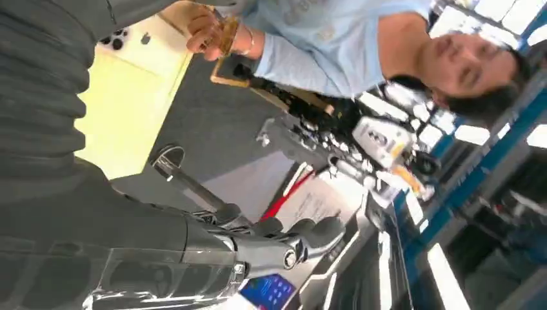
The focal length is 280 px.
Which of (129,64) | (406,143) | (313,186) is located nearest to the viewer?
(129,64)

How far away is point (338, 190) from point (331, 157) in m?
3.216

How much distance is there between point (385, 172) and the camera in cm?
192.5

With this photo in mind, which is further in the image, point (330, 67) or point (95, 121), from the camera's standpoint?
point (330, 67)

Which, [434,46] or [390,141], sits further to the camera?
[390,141]

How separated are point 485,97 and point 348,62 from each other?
1.121ft

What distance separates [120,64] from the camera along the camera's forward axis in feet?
1.361

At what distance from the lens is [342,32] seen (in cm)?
69.6

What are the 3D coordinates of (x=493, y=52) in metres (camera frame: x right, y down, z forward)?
(0.502, -0.239, 0.632)

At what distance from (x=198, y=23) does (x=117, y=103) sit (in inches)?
7.46

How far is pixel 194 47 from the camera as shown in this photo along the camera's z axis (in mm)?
476

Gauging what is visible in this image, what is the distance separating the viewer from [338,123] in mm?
2065

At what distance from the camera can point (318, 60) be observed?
2.443ft

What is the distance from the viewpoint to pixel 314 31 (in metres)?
0.706

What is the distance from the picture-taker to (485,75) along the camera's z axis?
0.648 meters

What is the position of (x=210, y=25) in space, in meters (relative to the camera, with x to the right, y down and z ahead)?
(-0.107, -0.223, 0.471)

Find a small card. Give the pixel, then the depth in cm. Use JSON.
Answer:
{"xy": [224, 34], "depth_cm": 50.9}

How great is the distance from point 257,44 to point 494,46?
548mm
